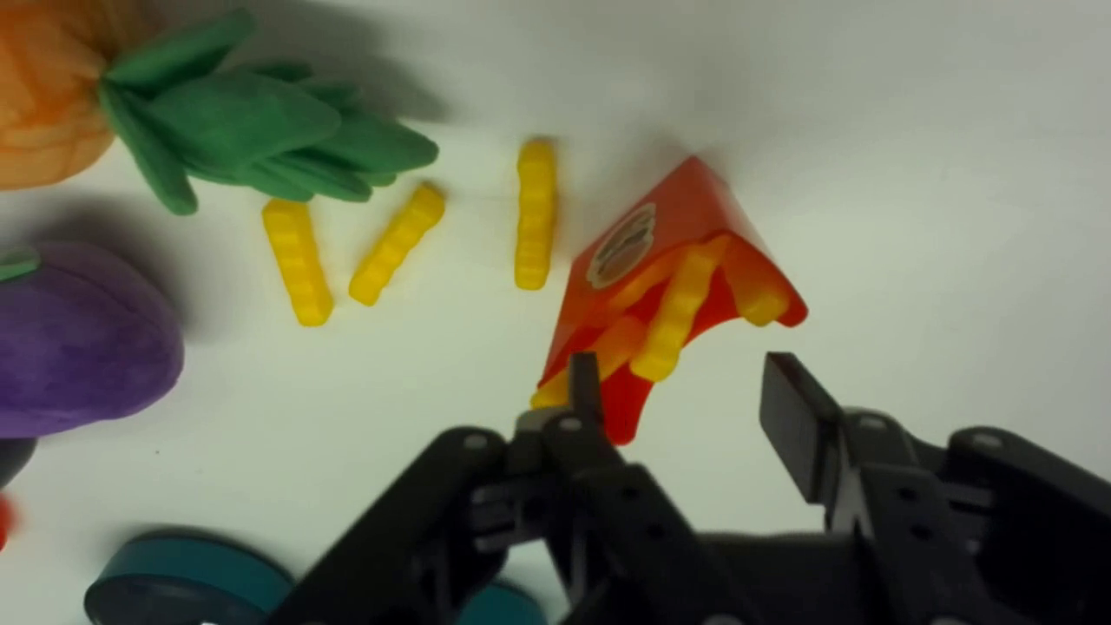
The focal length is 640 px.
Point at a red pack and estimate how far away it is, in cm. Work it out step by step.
Position in the image: (693, 204)
Edges: (537, 384), (753, 233)
Apparent span = sqrt((753 - 537)^2 + (384 - 233)^2) = 264 px
Real span: about 7.3 cm
Depth = focal length * real span / apparent span = 640 * 7.3 / 264 = 17.7 cm
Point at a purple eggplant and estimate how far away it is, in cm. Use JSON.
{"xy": [82, 338], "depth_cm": 21.0}
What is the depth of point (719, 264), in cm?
17.8
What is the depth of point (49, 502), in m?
0.349
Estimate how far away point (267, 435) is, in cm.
31.0
